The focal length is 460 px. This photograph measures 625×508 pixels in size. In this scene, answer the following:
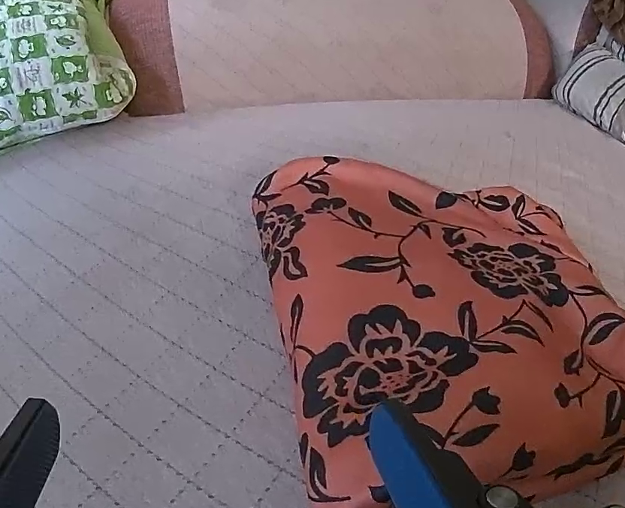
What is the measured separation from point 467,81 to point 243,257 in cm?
57.9

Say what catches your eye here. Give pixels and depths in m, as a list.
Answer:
- bed (62, 290): 0.322 m

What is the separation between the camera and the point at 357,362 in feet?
0.713

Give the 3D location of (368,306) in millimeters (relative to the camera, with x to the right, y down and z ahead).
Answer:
(31, 28, 249)

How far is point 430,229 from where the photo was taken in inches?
12.28

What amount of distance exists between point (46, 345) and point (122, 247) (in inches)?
4.55

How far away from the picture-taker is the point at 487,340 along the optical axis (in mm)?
228

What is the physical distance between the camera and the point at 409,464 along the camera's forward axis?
0.092 metres

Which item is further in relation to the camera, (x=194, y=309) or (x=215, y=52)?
(x=215, y=52)

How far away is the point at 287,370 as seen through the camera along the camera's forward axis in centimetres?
29.2

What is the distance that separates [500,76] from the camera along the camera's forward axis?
0.756 metres

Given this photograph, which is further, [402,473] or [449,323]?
[449,323]

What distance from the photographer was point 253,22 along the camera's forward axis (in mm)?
610

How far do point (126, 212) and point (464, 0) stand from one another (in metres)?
0.695

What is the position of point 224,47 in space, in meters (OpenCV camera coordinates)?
(-0.113, -0.297, 0.607)

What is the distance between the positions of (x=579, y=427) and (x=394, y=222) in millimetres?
181

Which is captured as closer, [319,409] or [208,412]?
[319,409]

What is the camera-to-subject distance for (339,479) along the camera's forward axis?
0.555ft
